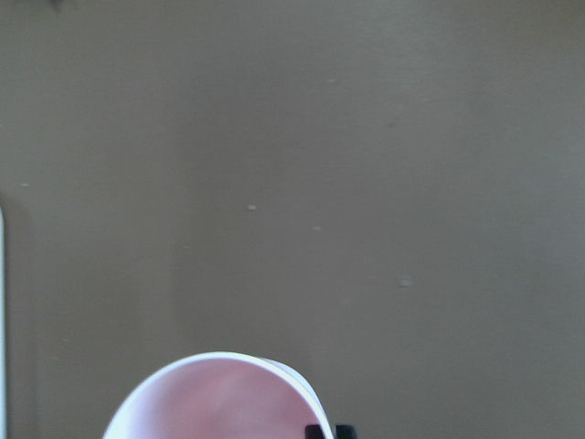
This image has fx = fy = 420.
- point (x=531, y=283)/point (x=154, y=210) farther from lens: Point (x=154, y=210).
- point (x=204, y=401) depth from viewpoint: 8.3 inches.
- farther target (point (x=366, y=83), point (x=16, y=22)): Point (x=16, y=22).
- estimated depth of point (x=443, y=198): 9.5 inches.
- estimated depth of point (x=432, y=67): 10.0 inches.
